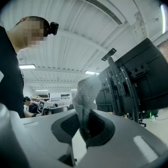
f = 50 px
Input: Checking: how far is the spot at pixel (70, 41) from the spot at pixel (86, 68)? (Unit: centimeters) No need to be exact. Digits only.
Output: 161
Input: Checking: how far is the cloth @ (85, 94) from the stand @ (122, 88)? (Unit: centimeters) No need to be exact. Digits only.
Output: 53
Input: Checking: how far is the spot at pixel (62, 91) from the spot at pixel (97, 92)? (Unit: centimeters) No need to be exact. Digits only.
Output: 541
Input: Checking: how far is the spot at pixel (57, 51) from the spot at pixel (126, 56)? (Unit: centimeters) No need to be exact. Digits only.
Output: 192
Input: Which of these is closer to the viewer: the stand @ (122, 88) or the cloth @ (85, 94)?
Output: cloth
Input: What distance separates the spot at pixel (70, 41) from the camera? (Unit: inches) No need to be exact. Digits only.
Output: 48
